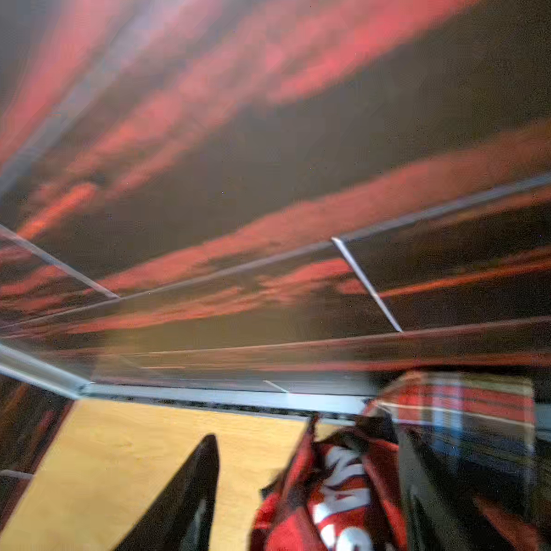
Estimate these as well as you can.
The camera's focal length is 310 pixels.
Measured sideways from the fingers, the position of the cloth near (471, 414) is 12.8 centimetres right.
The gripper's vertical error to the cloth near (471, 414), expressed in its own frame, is 10.4 centimetres down.
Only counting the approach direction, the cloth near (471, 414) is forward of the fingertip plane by 9.5 centimetres.
